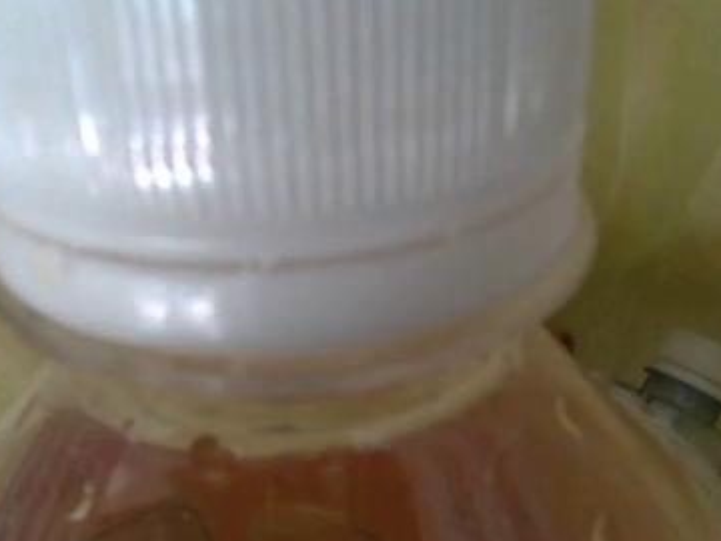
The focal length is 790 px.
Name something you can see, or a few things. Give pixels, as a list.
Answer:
- red-label bottle (287,477)

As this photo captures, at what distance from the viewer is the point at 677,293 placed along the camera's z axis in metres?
0.25

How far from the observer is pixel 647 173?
211 mm

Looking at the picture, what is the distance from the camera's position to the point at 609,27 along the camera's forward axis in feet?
0.55

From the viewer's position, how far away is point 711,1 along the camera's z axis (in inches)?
6.05

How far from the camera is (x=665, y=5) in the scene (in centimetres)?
15.8

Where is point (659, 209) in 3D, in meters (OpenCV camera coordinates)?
(0.083, -0.017, 0.223)

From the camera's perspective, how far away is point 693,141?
7.67 inches

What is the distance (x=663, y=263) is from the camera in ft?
0.80

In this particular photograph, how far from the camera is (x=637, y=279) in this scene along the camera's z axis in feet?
0.83
